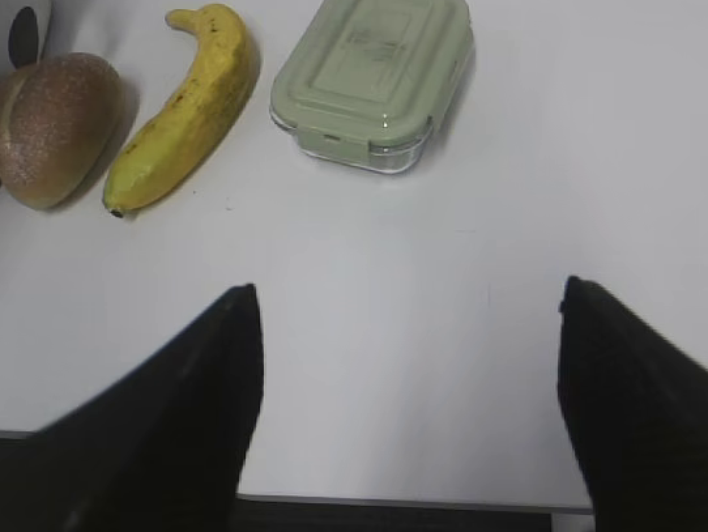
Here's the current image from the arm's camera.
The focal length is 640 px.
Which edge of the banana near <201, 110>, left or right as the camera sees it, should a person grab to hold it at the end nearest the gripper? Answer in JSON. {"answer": "right"}
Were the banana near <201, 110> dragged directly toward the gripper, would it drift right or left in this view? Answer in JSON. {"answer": "right"}
